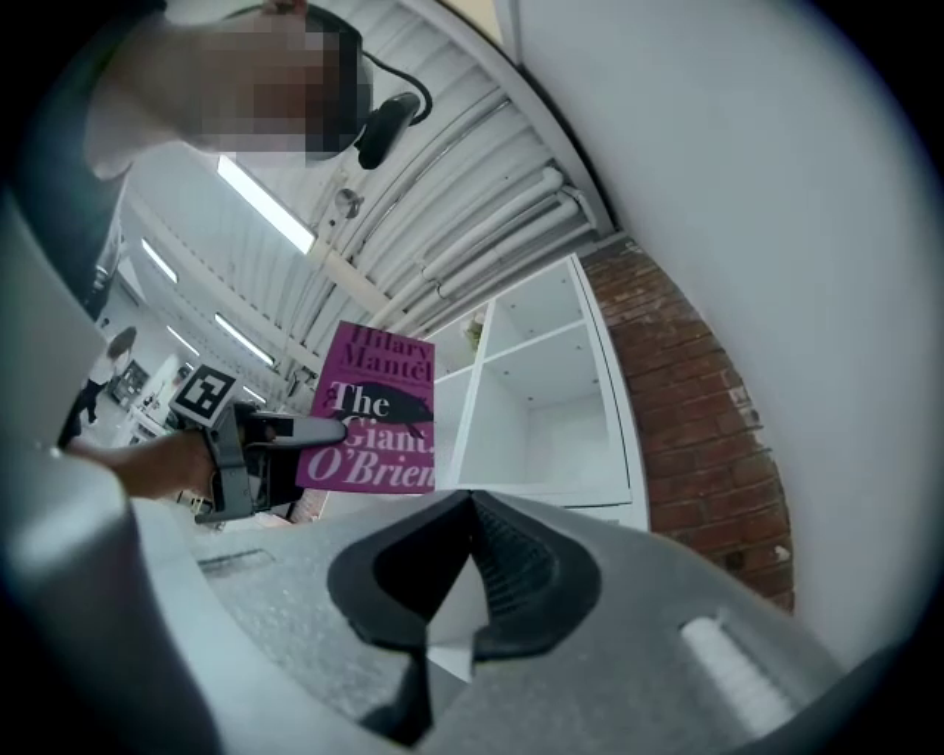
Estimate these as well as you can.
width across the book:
0.16 metres
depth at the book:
0.29 metres
